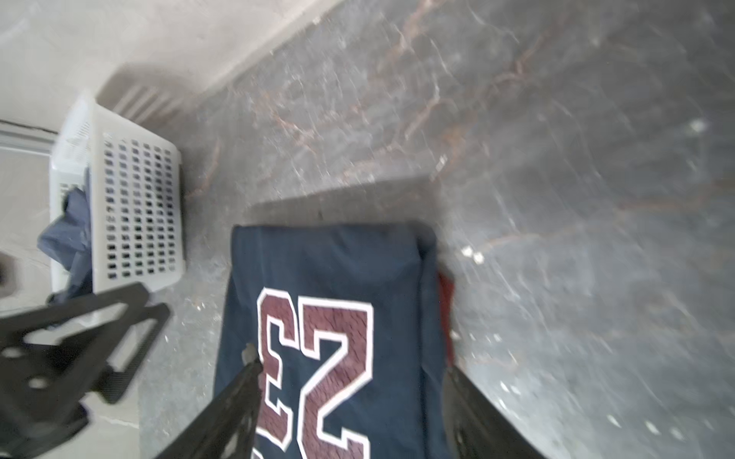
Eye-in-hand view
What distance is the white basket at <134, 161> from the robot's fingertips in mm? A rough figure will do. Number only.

387

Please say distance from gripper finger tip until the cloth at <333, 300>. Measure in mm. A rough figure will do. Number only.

103

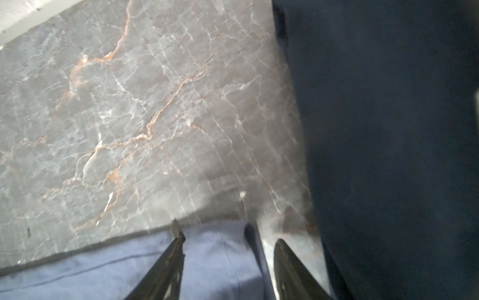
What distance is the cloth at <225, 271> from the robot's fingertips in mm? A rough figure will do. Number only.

33

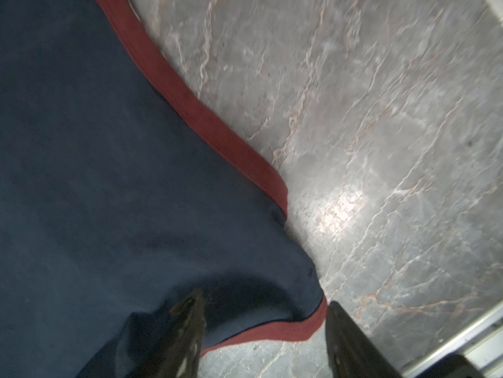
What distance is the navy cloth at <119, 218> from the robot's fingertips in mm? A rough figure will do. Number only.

128

